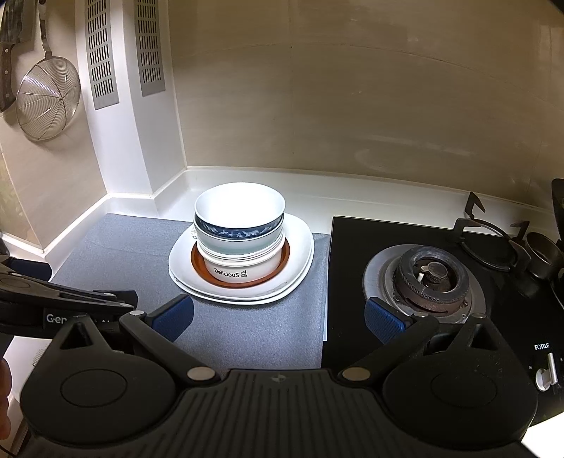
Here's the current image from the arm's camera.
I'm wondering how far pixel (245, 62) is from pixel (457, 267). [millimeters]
approx. 544 millimeters
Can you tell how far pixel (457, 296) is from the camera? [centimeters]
approx. 28.9 centimeters
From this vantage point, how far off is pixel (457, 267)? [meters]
approx. 0.330 meters
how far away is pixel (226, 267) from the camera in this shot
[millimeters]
approx. 336 millimeters
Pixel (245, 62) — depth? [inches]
approx. 17.9 inches
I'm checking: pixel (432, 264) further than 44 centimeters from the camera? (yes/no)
no
